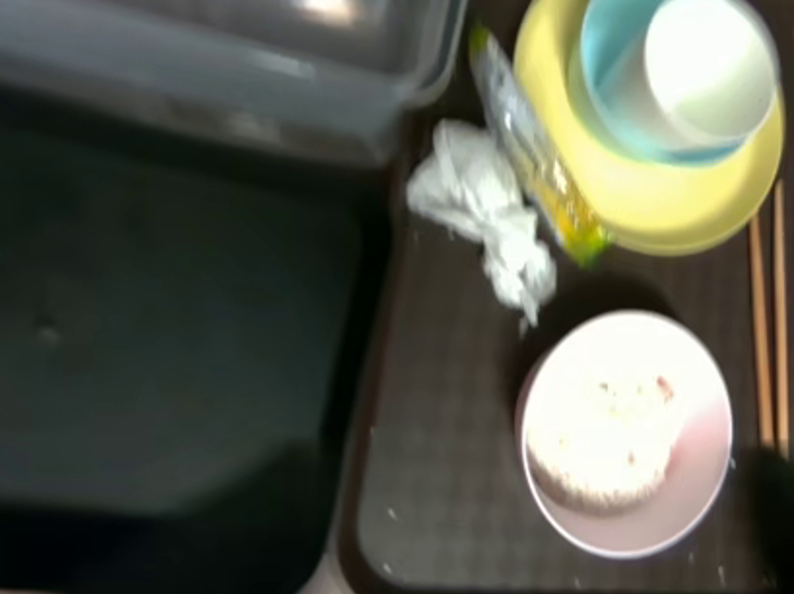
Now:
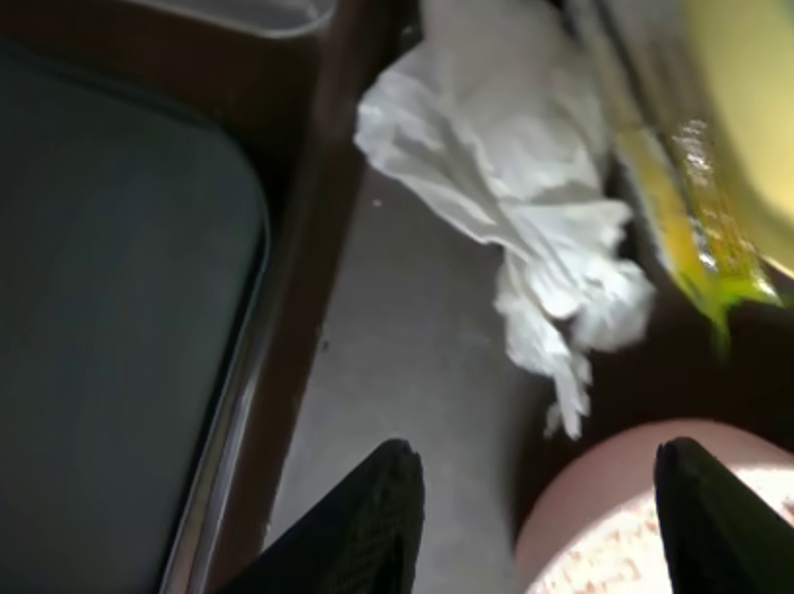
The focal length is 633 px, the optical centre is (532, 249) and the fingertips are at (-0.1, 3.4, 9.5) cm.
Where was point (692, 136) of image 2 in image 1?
[557, 170]
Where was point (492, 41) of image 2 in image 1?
[468, 147]
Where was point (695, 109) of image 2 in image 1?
[555, 160]
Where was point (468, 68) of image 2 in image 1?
[457, 160]
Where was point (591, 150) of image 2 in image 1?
[516, 190]
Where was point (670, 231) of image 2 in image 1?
[557, 217]
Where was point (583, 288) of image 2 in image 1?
[524, 254]
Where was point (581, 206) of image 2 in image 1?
[517, 214]
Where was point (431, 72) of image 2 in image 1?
[439, 164]
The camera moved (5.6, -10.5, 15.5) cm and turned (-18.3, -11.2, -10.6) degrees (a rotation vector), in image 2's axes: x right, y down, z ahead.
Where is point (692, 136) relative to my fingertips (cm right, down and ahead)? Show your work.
Same point in image 1: (557, 170)
Lens distortion: small
With the camera's turn undone = (557, 170) rotated by (18.3, 11.2, 10.6) degrees = (729, -38)
Shift in y = -38 − 136 = -174 px
Pixels from centre = -38 − 249 = -287 px
Depth = (focal length × move down − pixels from centre × move ahead) / shift = (633 × (-10.5) − (-287) × 15.5) / (-174) = (-6646.5 − (-4448.5)) / (-174) = -2198 / (-174) = 12.6 cm
Right of the camera = (x − centre x) × depth / focal length = (692 − 532) × 12.6 / 633 = 3.2 cm
Down from the camera = (y − centre y) × depth / focal length = (136 − 249) × 12.6 / 633 = -2.2 cm
From the fingertips = (right, down, depth) − fingertips = (3.2, -2.2, 12.6) − (-0.1, 3.4, 9.5) = (3.3, -5.6, 3.1) cm
Between the fingers? no
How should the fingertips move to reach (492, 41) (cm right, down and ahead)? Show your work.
Same point in image 1: (468, 147)
Lens distortion: small
With the camera's turn undone = (468, 147) rotated by (18.3, 11.2, 10.6) degrees = (635, -79)
Shift in x = 635 − 492 = 143 px
Pixels from centre = 635 − 532 = 103 px
Depth = (focal length × move right − pixels from centre × move ahead) / shift = (633 × 5.6 − 103 × 15.5) / 143 = (3544.8 − 1596.5) / 143 = 1948.3 / 143 = 13.6 cm
Right of the camera = (x − centre x) × depth / focal length = (492 − 532) × 13.6 / 633 = -0.9 cm
Down from the camera = (y − centre y) × depth / focal length = (41 − 249) × 13.6 / 633 = -4.5 cm
From the fingertips = (right, down, depth) − fingertips = (-0.9, -4.5, 13.6) − (-0.1, 3.4, 9.5) = (-0.8, -7.9, 4.1) cm
Between the fingers? no
